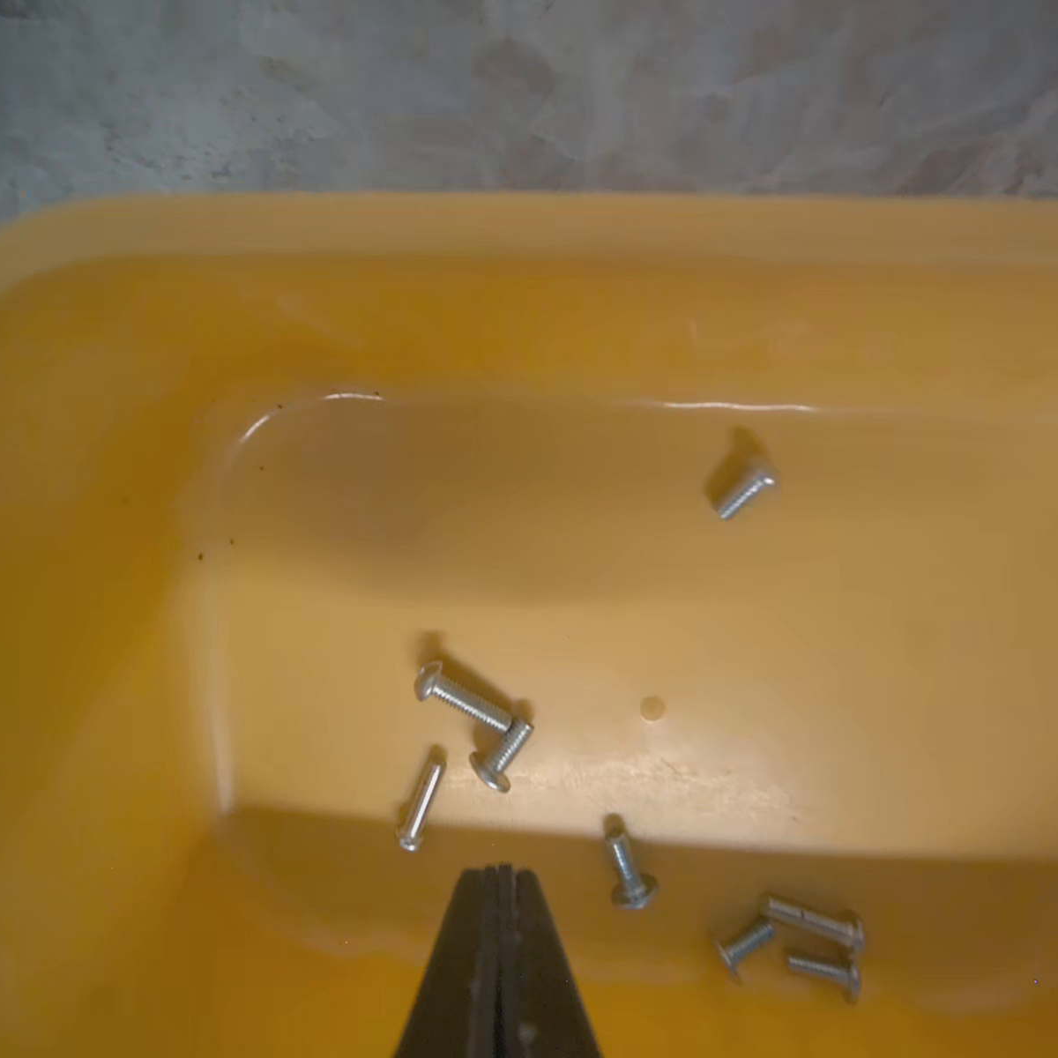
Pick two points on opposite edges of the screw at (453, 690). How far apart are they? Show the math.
Real span ≈ 2.2 cm
Edges: (418, 676), (508, 712)
Span in pixels = sqrt((508 - 418)^2 + (712 - 676)^2) = 97 px
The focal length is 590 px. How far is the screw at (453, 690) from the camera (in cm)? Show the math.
Distance = focal length * real span / span in pixels = 590 * 2.2 / 97 = 13.4 cm
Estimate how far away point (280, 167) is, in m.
0.12
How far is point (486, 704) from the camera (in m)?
0.14
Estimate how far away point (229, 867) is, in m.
0.15
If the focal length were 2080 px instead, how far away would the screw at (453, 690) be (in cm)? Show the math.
Distance = focal length * real span / span in pixels = 2080 * 2.2 / 97 = 47.2 cm
